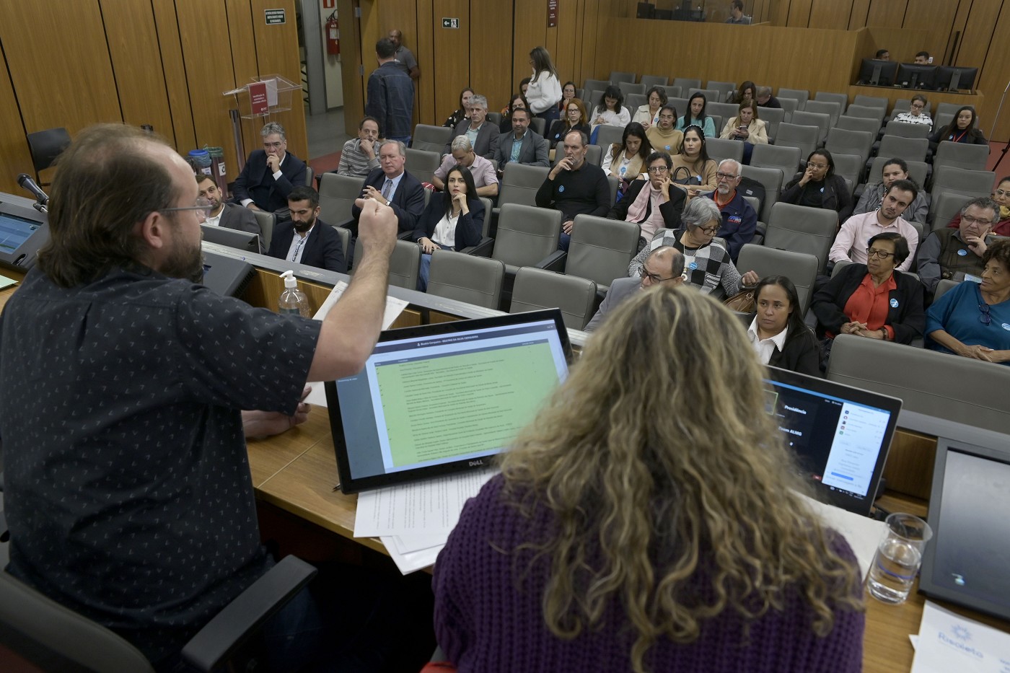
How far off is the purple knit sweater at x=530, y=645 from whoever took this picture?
96.6 centimetres.

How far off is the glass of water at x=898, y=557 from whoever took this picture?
127.3 centimetres.

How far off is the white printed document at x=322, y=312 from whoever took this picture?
178.5 centimetres.

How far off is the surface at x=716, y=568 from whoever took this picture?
89.1 centimetres.

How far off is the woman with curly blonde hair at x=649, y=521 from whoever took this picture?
90.5 centimetres.

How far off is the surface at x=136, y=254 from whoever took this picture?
120.6 centimetres.

